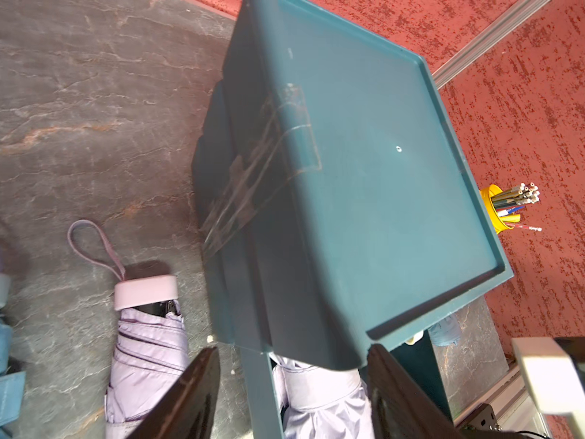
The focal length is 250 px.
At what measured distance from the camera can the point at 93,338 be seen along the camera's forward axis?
9.13 inches

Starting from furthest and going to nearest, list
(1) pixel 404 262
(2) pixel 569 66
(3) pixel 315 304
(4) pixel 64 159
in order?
(2) pixel 569 66, (4) pixel 64 159, (1) pixel 404 262, (3) pixel 315 304

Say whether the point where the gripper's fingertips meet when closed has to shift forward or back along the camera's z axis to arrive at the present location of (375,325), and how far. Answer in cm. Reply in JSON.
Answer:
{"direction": "forward", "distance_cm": 1.9}

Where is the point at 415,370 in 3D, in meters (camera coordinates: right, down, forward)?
(0.144, 0.166, 0.289)

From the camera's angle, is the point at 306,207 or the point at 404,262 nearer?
the point at 306,207

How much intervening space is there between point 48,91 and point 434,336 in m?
0.625

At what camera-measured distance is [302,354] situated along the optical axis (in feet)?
0.406

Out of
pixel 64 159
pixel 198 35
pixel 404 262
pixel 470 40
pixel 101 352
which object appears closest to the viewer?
pixel 404 262

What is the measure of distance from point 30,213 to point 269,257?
10.04 inches

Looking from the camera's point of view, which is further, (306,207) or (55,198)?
(55,198)

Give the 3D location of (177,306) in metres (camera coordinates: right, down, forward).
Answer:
(-0.116, 0.083, 0.249)

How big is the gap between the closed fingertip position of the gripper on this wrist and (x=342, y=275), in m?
0.038

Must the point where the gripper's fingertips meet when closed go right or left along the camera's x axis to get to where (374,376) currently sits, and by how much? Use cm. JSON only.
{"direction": "right", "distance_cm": 3.0}

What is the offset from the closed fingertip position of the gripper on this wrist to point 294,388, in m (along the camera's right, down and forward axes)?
(0.001, 0.080, 0.108)

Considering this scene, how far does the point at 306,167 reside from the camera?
4.80 inches

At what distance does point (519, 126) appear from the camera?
598 millimetres

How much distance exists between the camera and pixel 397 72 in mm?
207

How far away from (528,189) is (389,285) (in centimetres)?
50.2

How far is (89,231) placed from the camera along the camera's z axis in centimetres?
25.5

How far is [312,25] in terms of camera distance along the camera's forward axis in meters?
0.162

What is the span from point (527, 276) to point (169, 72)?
2.775 feet

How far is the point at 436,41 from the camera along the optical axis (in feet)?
2.092

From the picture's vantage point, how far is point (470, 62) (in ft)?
2.236

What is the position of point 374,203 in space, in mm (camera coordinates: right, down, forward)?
(47, -9, 142)

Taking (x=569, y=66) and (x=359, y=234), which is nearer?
(x=359, y=234)

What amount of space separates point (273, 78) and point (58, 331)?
0.903ft

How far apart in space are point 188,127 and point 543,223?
30.17 inches
